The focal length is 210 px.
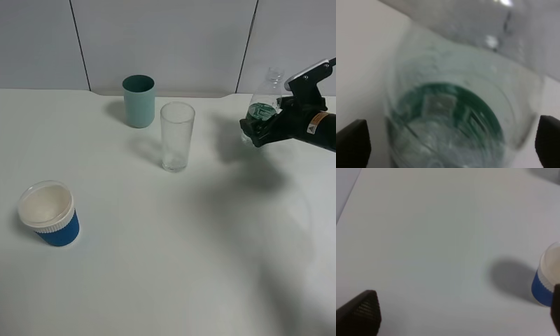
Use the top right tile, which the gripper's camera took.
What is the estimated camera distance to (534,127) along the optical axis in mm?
194

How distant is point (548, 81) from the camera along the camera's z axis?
24.7 cm

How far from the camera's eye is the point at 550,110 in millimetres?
214

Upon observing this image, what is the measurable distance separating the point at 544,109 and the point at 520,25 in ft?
0.401

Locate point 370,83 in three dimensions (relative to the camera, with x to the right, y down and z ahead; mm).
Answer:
(-68, -1, 187)

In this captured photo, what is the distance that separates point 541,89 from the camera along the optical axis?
0.233 meters

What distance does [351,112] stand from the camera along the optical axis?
16.3cm

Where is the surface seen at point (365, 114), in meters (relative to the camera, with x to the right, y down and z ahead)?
(-0.064, 0.023, 0.164)

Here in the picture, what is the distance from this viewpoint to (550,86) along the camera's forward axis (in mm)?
241

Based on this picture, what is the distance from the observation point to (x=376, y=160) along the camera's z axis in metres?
0.142

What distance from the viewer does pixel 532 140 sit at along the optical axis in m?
0.184

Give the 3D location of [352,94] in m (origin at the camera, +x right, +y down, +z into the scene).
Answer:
(-0.078, 0.008, 0.174)

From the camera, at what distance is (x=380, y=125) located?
161 mm
